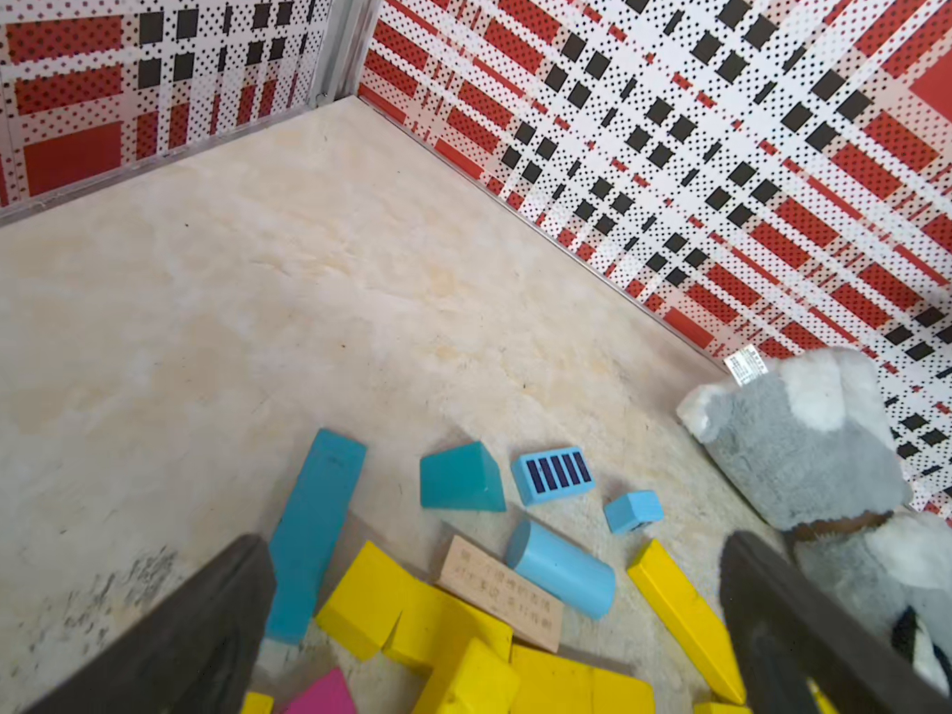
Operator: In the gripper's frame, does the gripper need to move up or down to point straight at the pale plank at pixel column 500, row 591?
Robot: down
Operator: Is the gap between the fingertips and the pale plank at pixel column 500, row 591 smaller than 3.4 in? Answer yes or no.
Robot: no
